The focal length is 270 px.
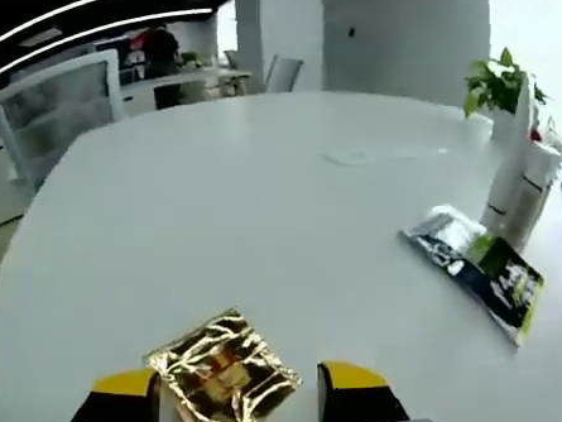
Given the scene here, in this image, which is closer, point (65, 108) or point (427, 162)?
point (427, 162)

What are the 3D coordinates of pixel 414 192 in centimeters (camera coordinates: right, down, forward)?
(16.4, -2.6, 30.0)

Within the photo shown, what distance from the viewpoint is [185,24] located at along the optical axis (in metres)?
4.245

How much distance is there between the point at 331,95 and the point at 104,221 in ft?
2.816

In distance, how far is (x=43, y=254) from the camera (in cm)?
19.1

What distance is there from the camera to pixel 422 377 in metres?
0.120

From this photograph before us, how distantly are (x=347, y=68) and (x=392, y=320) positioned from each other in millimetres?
3446

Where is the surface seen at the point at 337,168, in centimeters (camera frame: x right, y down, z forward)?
(7.4, -5.5, 33.9)

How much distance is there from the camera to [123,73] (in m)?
2.835

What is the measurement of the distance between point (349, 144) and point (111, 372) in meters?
0.426

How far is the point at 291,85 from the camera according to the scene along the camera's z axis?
1674mm

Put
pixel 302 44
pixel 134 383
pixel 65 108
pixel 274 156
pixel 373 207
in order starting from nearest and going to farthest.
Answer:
pixel 134 383 → pixel 373 207 → pixel 274 156 → pixel 65 108 → pixel 302 44

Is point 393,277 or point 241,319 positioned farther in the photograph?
point 393,277

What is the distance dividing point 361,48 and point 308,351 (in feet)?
11.039

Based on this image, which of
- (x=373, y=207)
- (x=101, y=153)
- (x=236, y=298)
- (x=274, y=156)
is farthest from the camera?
(x=101, y=153)

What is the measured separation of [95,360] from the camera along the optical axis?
0.116m

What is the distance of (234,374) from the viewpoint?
0.106 meters

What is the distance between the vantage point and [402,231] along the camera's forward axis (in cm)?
23.2

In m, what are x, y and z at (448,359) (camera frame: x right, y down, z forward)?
(0.113, 0.087, 0.127)

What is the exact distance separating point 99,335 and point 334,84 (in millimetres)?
3652

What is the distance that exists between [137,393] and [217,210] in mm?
196

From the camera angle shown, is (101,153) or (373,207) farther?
(101,153)

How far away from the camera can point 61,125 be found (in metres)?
0.610
